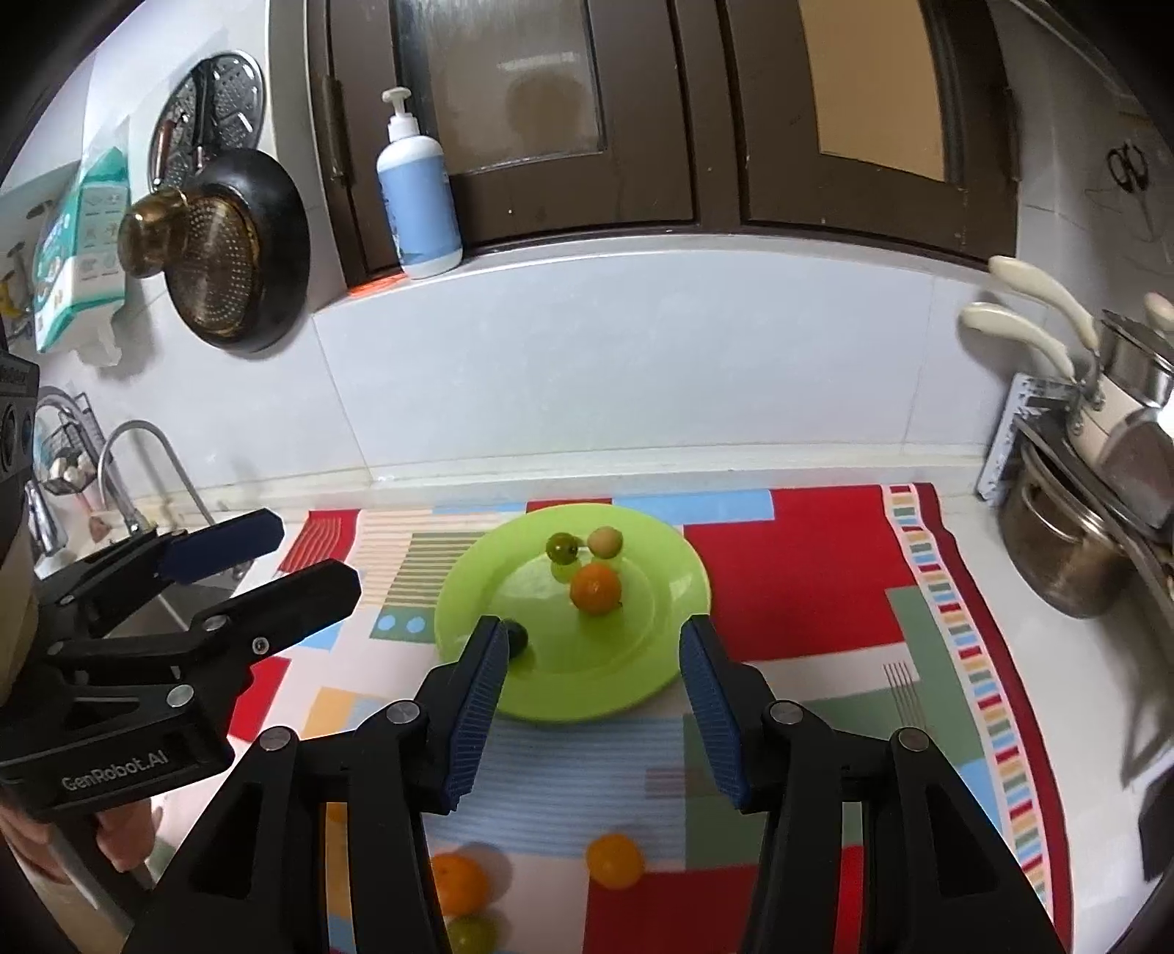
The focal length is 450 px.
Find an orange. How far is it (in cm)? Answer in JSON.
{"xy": [596, 584], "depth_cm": 33.5}
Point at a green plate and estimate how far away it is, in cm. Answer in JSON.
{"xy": [585, 667], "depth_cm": 31.2}
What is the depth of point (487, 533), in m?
0.438
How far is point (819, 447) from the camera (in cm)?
40.9
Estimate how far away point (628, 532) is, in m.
0.404
